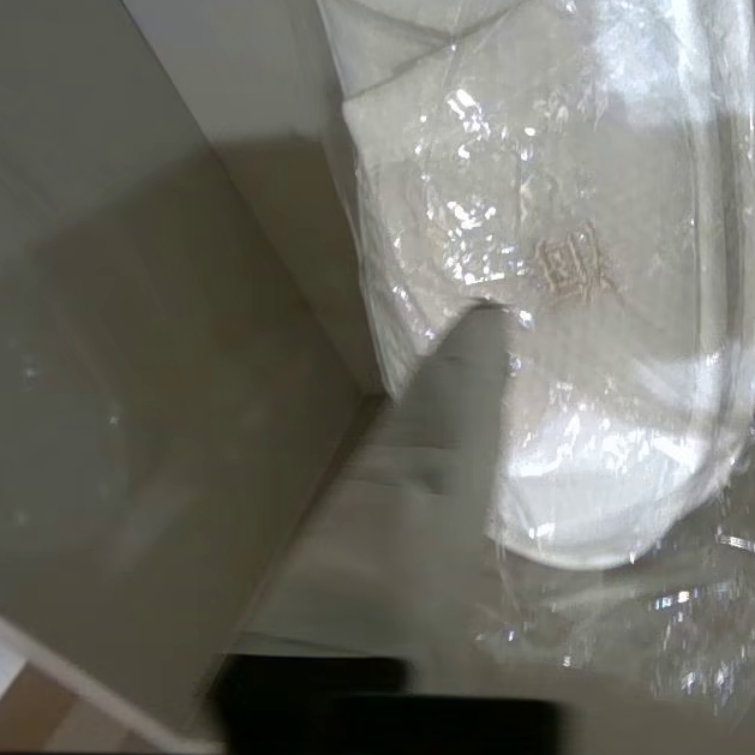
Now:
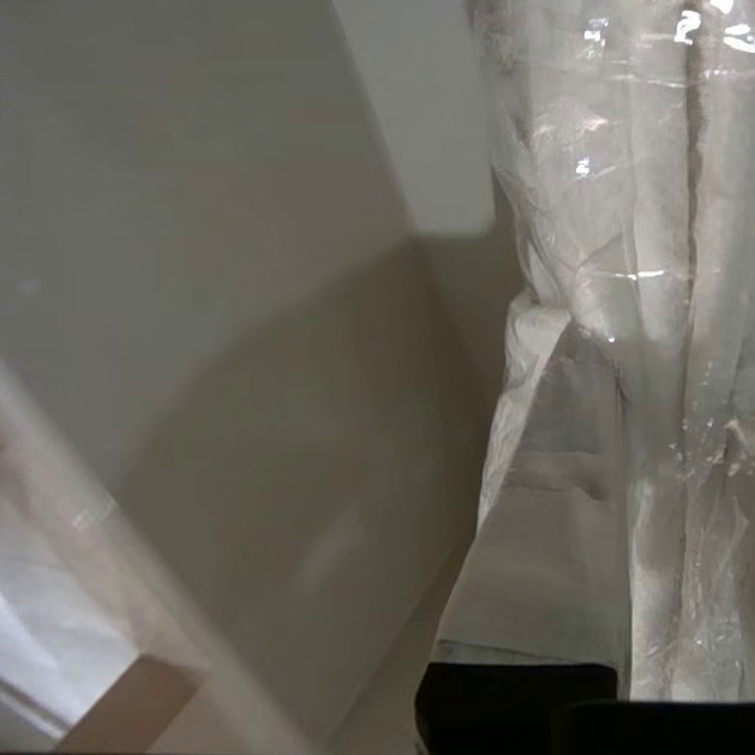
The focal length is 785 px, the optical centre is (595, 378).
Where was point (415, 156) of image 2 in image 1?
[188, 45]
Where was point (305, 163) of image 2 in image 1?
[42, 58]
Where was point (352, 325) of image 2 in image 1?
[142, 249]
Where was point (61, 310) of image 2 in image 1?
out of view
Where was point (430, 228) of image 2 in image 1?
[223, 131]
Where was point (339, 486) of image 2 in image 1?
[155, 431]
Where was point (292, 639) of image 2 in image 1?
[124, 602]
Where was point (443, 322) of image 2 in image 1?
[259, 238]
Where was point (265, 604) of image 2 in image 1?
[83, 570]
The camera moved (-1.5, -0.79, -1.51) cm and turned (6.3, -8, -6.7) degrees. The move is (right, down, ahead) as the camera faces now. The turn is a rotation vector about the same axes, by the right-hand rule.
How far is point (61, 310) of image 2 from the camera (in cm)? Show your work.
Same point in image 1: out of view, so can't triangulate
Depth by eye: about 18.1 cm
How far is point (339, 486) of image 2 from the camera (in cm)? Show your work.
Same point in image 1: (155, 431)
Lens distortion: small
Without the rotation = (155, 431) rotated by (-6.3, 8, 6.7) degrees = (278, 469)
Parallax in x = 278 - 339 = -61 px
Pixels from centre = 278 - 595 = -317 px
Depth = (focal length * move right - pixels from centre * move ahead) / parallax = (785 * (-1.5) - (-317) * (-1.51)) / (-61) = (-1177.5 - 478.67) / (-61) = -1656.17 / (-61) = 27.2 cm
